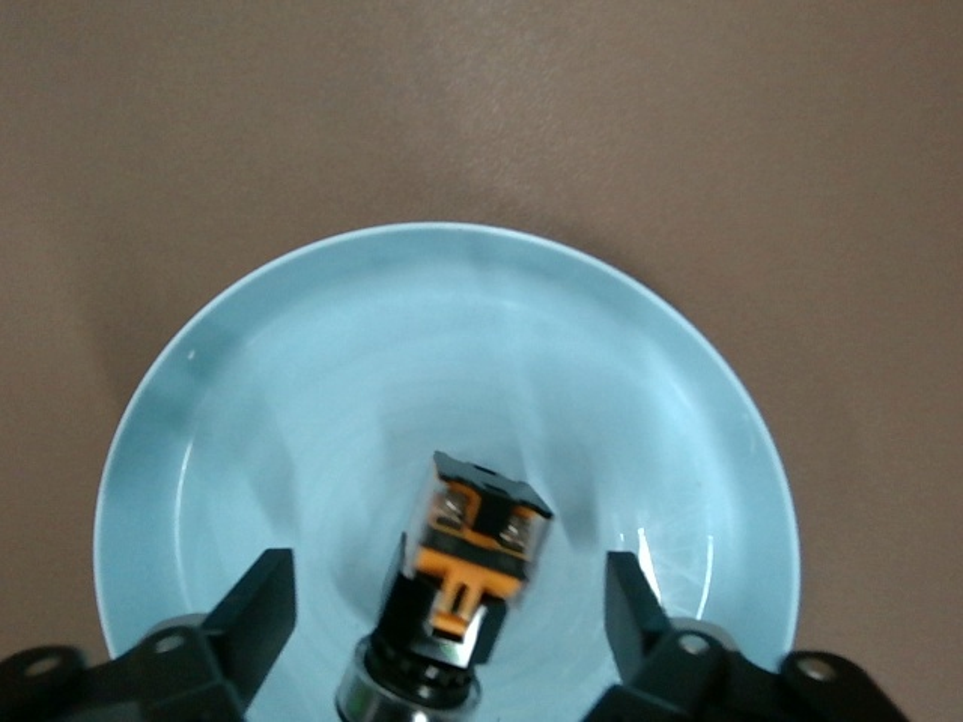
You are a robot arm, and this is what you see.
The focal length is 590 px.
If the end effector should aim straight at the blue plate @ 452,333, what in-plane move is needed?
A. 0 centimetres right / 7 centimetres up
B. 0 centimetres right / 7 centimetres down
A

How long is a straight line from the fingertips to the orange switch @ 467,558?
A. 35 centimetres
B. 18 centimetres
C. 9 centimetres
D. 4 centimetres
D

